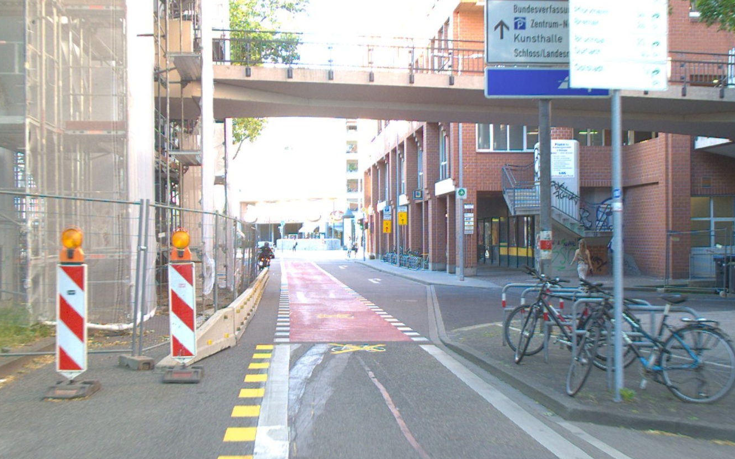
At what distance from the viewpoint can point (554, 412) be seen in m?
8.52

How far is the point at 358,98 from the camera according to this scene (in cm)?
2391

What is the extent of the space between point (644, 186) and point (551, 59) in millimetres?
22310

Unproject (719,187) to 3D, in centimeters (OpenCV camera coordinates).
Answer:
(1319, -150, 3363)

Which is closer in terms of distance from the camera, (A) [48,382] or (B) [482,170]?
(A) [48,382]

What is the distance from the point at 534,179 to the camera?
131 ft

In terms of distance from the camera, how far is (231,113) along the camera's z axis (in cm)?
2520

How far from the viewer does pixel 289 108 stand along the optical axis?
78.9 ft

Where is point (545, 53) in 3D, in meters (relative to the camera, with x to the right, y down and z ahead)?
(3.03, -2.86, 15.35)

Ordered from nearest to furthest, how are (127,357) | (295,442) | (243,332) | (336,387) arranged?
(295,442), (336,387), (127,357), (243,332)

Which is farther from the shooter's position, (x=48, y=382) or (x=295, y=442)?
(x=48, y=382)

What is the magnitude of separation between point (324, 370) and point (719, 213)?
26.6 meters

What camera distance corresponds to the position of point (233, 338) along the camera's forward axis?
42.8 feet

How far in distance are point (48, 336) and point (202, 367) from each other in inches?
154

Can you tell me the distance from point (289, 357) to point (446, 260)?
115ft

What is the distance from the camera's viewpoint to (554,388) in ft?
30.2

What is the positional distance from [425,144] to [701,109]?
23.9 metres

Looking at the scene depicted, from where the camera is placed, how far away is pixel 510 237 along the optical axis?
1882 inches

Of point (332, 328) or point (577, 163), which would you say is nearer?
point (332, 328)

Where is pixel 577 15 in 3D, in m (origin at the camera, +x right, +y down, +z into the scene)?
(1.92, -1.87, 8.23)

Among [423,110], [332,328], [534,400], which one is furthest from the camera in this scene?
[423,110]

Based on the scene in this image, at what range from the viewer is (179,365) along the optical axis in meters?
10.6

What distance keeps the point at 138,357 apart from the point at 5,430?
3.70 meters
